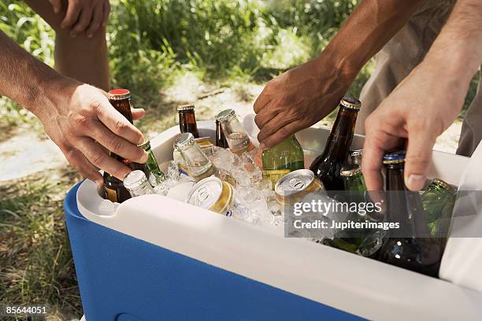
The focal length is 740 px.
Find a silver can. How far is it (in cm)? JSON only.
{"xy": [213, 195], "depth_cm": 105.5}
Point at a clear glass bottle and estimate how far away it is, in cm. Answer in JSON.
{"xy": [237, 135], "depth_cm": 123.3}
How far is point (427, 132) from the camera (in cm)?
87.9
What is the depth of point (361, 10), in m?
1.21
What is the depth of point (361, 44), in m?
1.22
